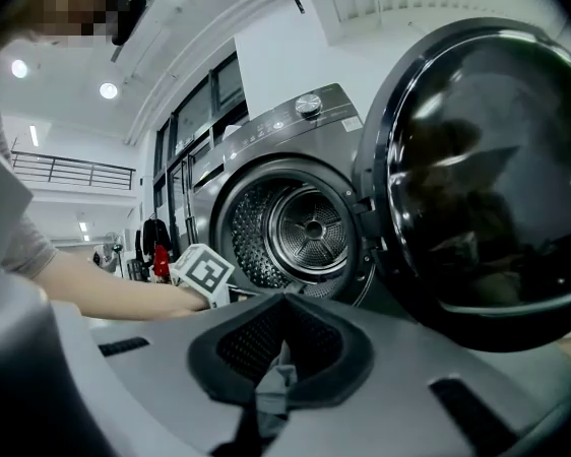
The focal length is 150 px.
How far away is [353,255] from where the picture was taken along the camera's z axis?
0.304 meters

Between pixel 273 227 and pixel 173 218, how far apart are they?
308.5 centimetres

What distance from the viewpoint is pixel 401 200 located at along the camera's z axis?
0.163 metres

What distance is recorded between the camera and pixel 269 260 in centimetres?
83.4

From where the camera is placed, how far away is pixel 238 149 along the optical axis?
397 mm

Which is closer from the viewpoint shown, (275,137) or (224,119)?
(275,137)

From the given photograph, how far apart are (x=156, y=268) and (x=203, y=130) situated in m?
2.652

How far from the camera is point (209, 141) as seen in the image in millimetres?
2253

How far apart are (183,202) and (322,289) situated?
3.082 metres

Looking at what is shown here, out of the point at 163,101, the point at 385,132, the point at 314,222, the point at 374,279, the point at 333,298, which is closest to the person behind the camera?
the point at 385,132

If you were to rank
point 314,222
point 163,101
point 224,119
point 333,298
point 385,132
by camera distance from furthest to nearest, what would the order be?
point 163,101, point 224,119, point 314,222, point 333,298, point 385,132

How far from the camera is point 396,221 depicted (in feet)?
0.557

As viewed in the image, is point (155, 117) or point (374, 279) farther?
point (155, 117)

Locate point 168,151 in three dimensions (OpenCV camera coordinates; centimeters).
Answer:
(-278.3, -177.7, 283.2)

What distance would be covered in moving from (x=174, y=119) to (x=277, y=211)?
4.515 metres

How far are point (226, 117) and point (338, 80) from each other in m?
1.830

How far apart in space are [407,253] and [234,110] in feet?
9.006

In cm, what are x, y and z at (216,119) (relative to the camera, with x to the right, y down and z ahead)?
(-114.1, -179.4, 205.4)

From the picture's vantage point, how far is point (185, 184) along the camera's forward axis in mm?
2599

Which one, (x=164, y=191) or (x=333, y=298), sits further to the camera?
(x=164, y=191)

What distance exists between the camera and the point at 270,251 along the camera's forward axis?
862 millimetres

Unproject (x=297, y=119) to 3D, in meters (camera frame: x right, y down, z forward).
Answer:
(0.029, -0.268, 0.324)

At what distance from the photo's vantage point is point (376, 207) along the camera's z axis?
0.217m
